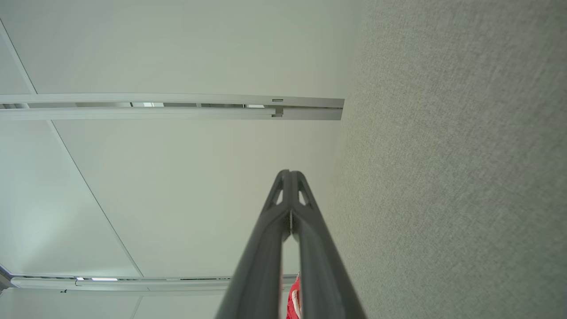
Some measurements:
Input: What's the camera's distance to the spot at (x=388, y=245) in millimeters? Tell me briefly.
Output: Somewhere near 234 millimetres.
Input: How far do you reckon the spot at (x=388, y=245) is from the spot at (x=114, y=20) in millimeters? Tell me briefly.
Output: Close to 766 millimetres.
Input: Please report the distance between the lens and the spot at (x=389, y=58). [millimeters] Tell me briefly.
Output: 239 millimetres from the camera.
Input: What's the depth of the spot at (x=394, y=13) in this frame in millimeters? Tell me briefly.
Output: Looks like 230 millimetres.
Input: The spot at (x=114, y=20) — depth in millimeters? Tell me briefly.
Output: Roughly 535 millimetres from the viewpoint.
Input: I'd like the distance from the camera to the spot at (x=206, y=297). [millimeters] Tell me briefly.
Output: Roughly 1123 millimetres from the viewpoint.
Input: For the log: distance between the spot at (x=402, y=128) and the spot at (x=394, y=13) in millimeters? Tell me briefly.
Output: I'd say 128 millimetres.
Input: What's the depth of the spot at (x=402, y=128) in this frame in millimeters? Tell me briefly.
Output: Close to 211 millimetres.
